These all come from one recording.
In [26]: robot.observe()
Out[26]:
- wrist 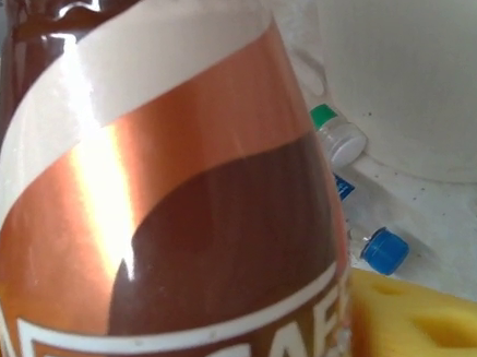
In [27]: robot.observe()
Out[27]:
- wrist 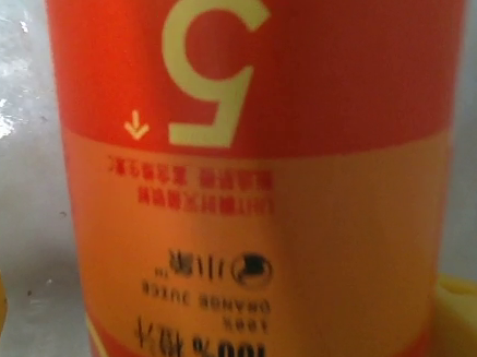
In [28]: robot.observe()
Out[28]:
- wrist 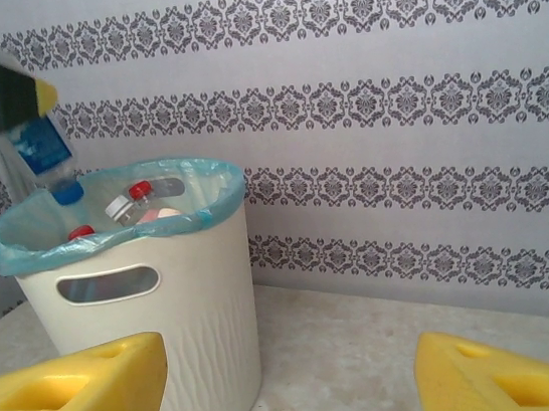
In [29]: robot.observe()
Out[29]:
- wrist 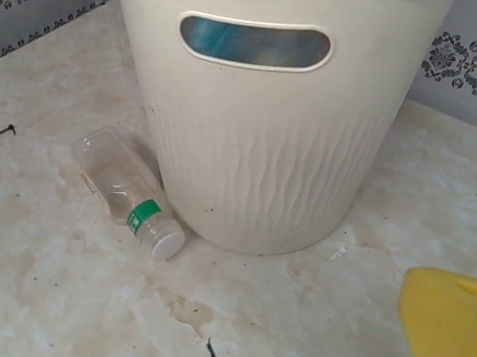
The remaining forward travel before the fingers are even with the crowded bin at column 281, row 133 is 7.7 in.
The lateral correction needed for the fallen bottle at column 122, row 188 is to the left.
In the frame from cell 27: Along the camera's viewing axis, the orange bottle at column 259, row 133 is 1.9 in out.
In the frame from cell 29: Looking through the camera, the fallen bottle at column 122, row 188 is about 17.2 in away.
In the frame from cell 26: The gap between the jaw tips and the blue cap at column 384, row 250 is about 10.5 in.
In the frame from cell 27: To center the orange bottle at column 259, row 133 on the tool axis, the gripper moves 0.3 in to the right and 2.0 in up.
